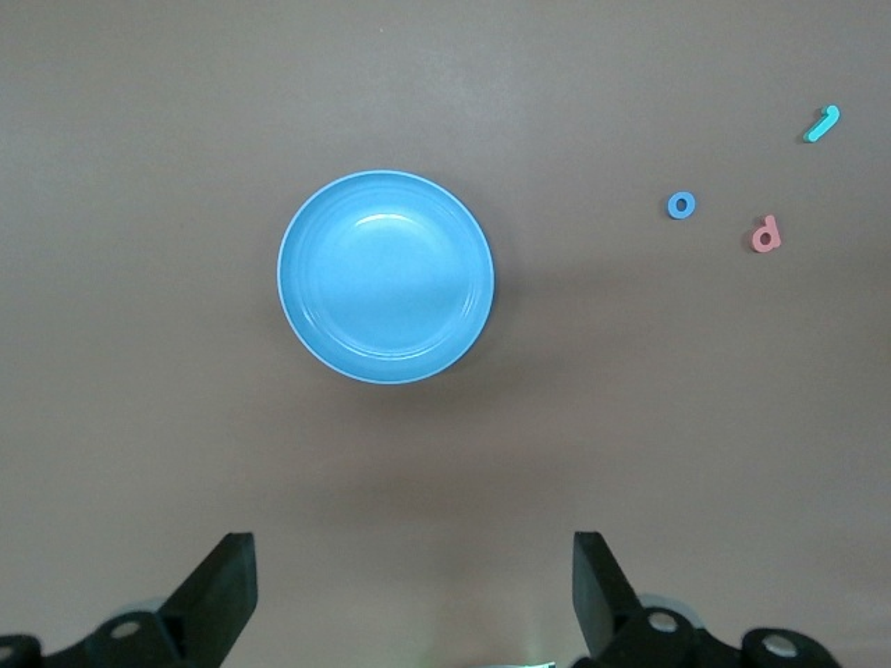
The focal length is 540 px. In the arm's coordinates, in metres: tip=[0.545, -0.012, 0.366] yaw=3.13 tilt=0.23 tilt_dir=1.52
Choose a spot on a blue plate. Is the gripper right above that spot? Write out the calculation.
Blue plate: pixel (387, 274)
Where the gripper would land: (441, 286)
Error right in the picture ≈ -0.050 m
Error up in the picture ≈ 0.012 m
Picture right, in the arm's axes = (cos(yaw), sin(yaw)) = (cos(3.13), sin(3.13)) = (-1.000, 0.012)
Picture up, in the arm's axes = (-sin(yaw), cos(yaw)) = (-0.012, -1.000)
Move = error right · picture right + error up · picture up = -0.050 · (-1.000, 0.012) + 0.012 · (-0.012, -1.000) = (0.050, -0.013) m
Goal = tip + move = (0.545, -0.012) + (0.050, -0.013) = (0.595, -0.025) m
Distance to move = √(0.050² + (-0.013)²) = 0.052 m
Lined up (within 0.02 m)? 0.052 ≥ 0.02, so no
